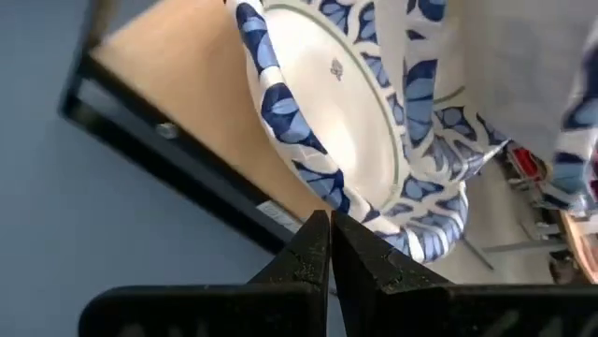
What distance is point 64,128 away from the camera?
133mm

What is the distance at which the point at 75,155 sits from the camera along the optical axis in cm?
13.3

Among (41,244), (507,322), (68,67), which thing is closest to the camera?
(507,322)

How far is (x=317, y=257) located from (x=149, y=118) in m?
0.086

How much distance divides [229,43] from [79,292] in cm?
13.0

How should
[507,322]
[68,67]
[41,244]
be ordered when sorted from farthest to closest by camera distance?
1. [68,67]
2. [41,244]
3. [507,322]

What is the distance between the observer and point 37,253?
0.114 meters

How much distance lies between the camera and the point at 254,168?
13.9cm

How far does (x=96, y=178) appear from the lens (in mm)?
136

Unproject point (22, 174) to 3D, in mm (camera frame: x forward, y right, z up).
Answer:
(118, -110, -2)

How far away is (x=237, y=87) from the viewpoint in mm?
150

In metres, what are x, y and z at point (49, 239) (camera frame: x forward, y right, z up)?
(0.118, -0.100, -0.027)

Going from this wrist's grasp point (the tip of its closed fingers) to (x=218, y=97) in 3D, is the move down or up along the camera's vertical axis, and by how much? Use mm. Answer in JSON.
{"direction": "up", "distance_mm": 53}

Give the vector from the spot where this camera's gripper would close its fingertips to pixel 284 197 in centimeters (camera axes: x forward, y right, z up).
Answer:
(3.5, -1.8, 0.6)

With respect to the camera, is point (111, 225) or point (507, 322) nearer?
point (507, 322)

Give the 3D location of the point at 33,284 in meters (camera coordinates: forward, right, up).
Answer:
(0.110, -0.099, -0.042)

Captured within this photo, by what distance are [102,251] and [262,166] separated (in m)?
0.078

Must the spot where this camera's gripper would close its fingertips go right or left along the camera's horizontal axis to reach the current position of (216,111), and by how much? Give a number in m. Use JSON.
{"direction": "left", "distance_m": 0.048}

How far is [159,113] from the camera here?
11.5 centimetres

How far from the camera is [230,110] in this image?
0.141m

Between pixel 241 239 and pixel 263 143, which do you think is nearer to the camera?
pixel 263 143

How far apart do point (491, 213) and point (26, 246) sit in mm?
3360

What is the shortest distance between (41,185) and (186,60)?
7.8 centimetres

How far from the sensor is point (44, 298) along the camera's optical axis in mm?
111

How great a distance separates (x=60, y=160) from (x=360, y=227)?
129mm

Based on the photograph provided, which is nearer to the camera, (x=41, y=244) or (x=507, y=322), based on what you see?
(x=507, y=322)

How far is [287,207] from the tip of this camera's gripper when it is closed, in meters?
0.039
